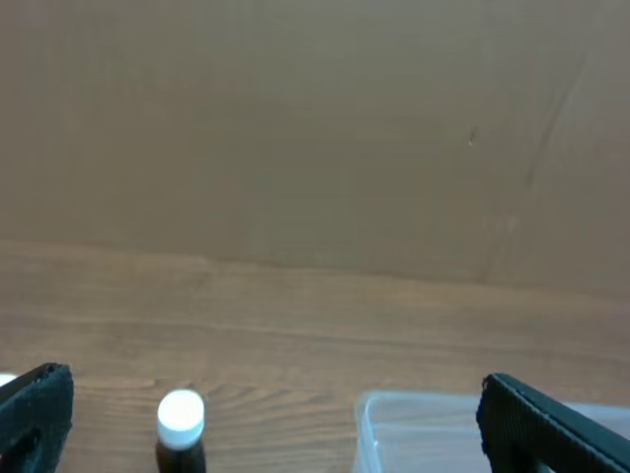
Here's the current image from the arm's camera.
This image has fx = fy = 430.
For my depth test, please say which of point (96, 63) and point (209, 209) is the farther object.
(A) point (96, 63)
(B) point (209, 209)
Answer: (B)
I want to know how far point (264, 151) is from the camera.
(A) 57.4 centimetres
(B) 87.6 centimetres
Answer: (A)
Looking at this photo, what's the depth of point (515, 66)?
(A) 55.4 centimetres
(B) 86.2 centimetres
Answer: (A)
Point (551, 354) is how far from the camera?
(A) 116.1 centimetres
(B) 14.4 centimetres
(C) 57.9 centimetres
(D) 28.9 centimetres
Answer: (C)
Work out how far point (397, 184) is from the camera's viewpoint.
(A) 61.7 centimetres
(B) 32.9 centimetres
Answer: (A)
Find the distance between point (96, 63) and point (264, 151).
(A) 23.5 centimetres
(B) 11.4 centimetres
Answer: (A)
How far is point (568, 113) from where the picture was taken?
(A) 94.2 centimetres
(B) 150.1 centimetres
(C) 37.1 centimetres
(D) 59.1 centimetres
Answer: (D)
